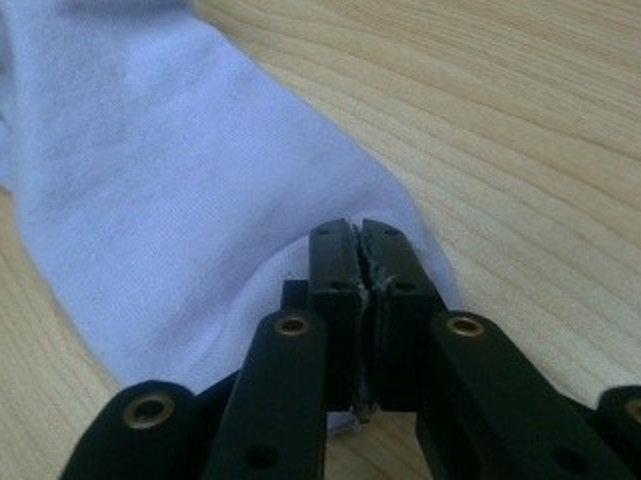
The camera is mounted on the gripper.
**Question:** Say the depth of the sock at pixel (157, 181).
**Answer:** About 4.4 inches

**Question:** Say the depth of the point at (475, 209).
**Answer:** About 4.8 inches

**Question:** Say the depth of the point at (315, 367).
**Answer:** About 2.4 inches

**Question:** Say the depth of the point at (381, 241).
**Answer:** About 3.5 inches

